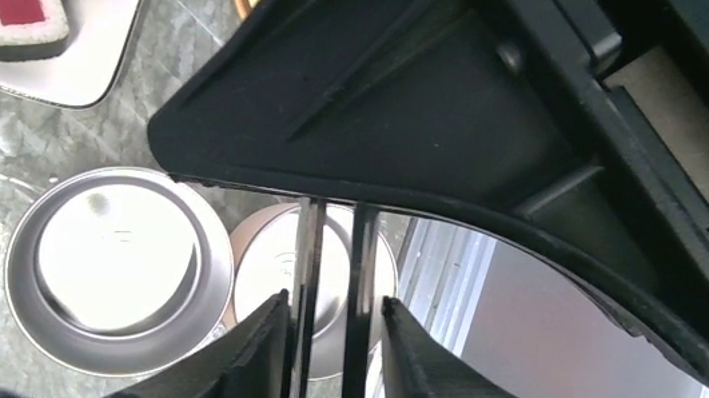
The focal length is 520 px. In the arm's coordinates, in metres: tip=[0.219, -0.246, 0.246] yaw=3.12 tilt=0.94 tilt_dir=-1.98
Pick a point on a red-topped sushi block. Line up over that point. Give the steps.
Red-topped sushi block: at (15, 0)
Going straight down, the gripper lands at: (191, 258)
Offset right in the picture ≈ -0.098 m
Offset up in the picture ≈ 0.140 m
Picture right, in the arm's axes = (cos(yaw), sin(yaw)) = (cos(3.12), sin(3.12)) = (-1.000, 0.022)
Picture up, in the arm's axes = (-sin(yaw), cos(yaw)) = (-0.022, -1.000)
Move = offset right * picture right + offset up * picture up = -0.098 * (-1.000, 0.022) + 0.140 * (-0.022, -1.000) = (0.095, -0.142) m
Goal = tip + move = (0.219, -0.246) + (0.095, -0.142) = (0.314, -0.388) m
Distance to move = sqrt(0.095^2 + (-0.142)^2) = 0.171 m
Lined up before moving (within 0.02 m)? 0.171 >= 0.02, so no
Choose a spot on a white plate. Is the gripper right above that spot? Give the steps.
White plate: at (74, 80)
Going straight down, the gripper lands at: (191, 258)
Offset right in the picture ≈ -0.071 m
Offset up in the picture ≈ 0.104 m
Picture right, in the arm's axes = (cos(yaw), sin(yaw)) = (cos(3.12), sin(3.12)) = (-1.000, 0.022)
Picture up, in the arm's axes = (-sin(yaw), cos(yaw)) = (-0.022, -1.000)
Move = offset right * picture right + offset up * picture up = -0.071 * (-1.000, 0.022) + 0.104 * (-0.022, -1.000) = (0.069, -0.106) m
Goal = tip + move = (0.219, -0.246) + (0.069, -0.106) = (0.288, -0.352) m
Distance to move = sqrt(0.069^2 + (-0.106)^2) = 0.126 m
Lined up (within 0.02 m)? 0.126 >= 0.02, so no
